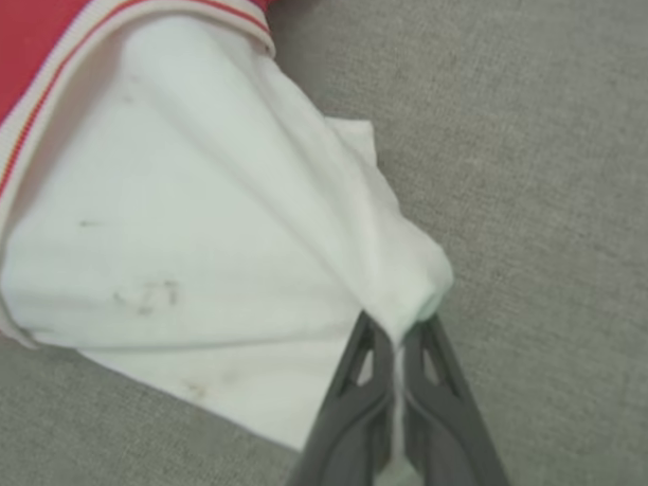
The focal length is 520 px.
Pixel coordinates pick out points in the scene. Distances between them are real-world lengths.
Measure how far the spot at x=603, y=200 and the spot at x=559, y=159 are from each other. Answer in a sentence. Measured in 3D, the distance from the spot at x=603, y=200 to the spot at x=559, y=159 is 2.2 cm.
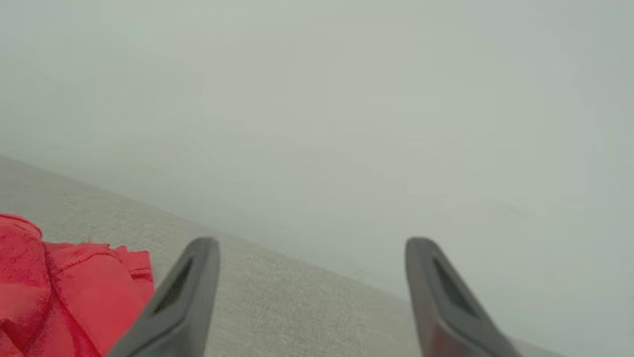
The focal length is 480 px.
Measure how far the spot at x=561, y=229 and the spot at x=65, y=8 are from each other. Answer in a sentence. Measured in 3D, the distance from the spot at x=561, y=229 to the spot at x=65, y=8 is 70.6 cm.
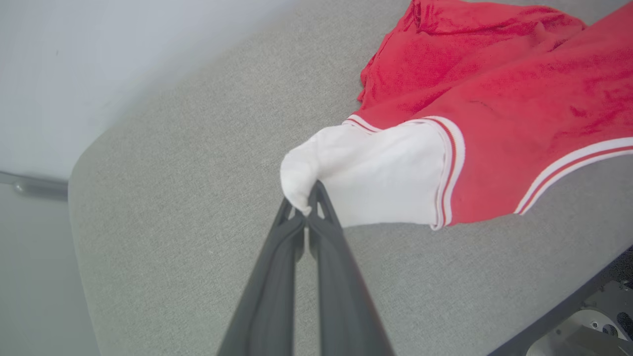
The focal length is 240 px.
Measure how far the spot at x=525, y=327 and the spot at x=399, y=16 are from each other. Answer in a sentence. Measured in 3D, the distance from the spot at x=525, y=327 to the spot at x=399, y=16 is 41.4 cm.
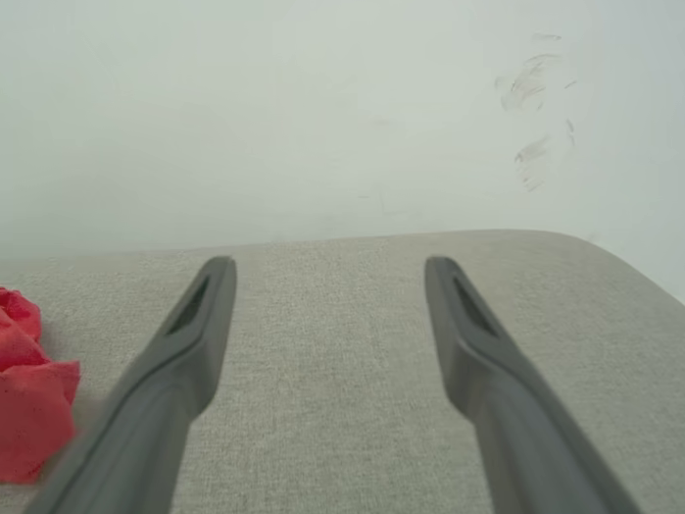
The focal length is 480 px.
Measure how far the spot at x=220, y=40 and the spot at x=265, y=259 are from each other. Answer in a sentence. Measured in 3D, the distance from the spot at x=220, y=40 to the spot at x=265, y=259 is 28.9 cm.
